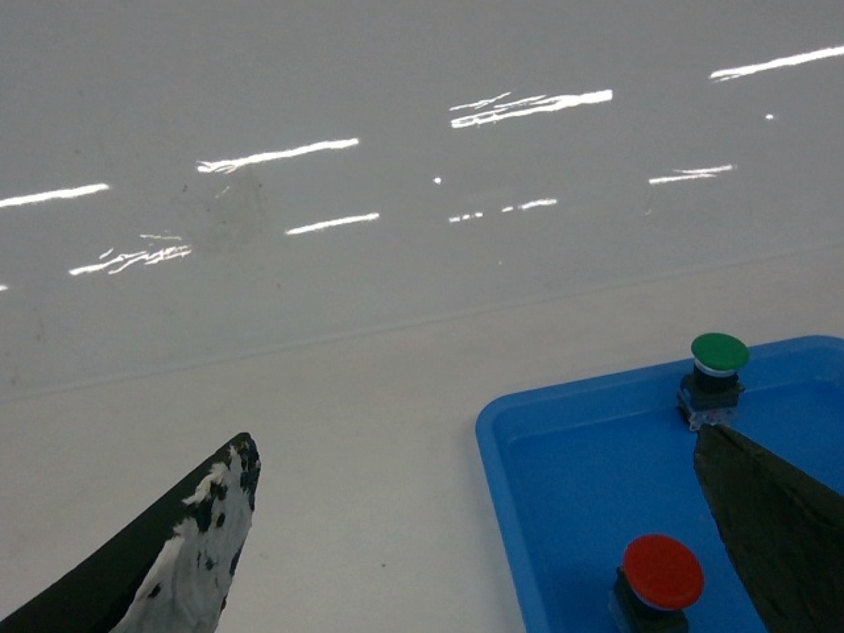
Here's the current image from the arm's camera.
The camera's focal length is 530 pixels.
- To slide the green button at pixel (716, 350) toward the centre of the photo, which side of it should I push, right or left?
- right
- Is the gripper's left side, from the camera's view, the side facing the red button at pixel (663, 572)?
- no
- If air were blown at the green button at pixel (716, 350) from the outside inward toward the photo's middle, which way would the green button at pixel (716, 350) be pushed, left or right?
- left
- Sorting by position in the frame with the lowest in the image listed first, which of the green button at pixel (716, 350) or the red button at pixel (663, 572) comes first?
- the red button
